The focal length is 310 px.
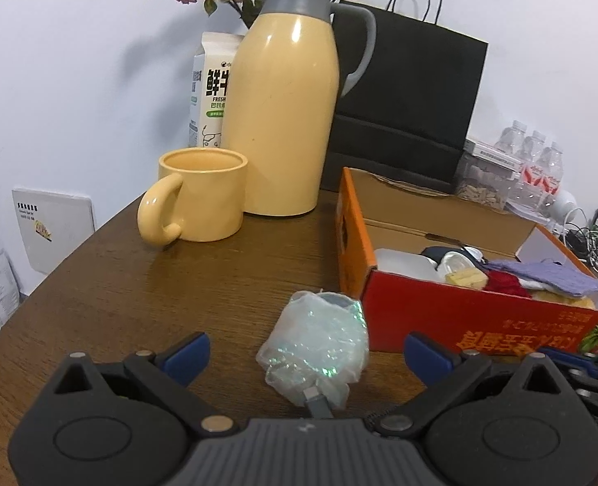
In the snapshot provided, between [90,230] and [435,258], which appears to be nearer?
[435,258]

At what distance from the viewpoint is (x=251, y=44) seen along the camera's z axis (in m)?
0.291

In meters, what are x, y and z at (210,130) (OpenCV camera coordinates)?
(-0.129, -0.164, 0.411)

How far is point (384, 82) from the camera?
42.2cm

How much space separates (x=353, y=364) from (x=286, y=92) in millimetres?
282

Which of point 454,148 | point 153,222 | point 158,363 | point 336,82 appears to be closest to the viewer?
point 158,363

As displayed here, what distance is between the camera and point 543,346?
20.1cm

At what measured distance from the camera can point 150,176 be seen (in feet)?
2.111

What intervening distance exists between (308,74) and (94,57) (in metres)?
0.597

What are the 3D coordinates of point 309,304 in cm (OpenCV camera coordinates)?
(0.6, 3.4, 16.6)

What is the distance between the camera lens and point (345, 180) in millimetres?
327

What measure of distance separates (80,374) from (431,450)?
100 millimetres

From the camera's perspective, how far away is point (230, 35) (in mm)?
375

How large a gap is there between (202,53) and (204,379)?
41.2cm

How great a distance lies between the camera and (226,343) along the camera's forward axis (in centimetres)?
19.8

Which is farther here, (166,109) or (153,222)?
(166,109)

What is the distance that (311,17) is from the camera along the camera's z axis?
0.283m
